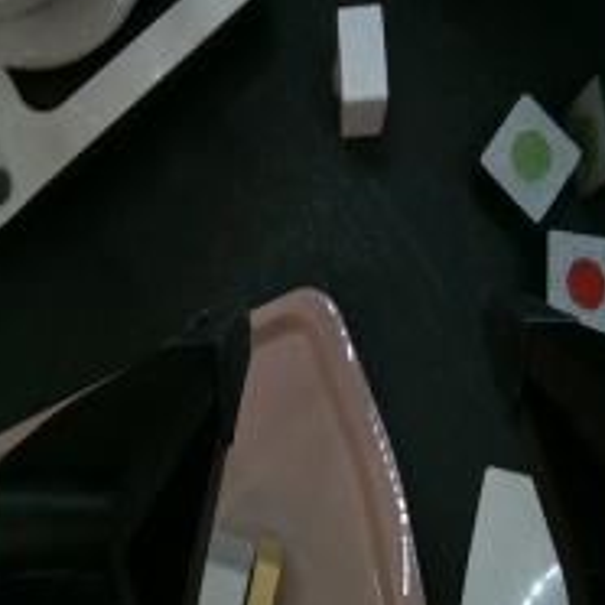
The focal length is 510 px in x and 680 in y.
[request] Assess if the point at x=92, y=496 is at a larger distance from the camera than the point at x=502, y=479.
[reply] No
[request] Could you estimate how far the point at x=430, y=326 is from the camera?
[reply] The depth is 9.9in.
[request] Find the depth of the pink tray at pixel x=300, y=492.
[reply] Roughly 9.9in.
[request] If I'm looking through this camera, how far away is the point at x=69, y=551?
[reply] The point at x=69, y=551 sits about 2.9in away.
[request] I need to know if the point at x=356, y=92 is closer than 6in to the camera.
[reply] No
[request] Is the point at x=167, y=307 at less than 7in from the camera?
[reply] No
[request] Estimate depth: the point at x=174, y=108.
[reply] 10.5in.
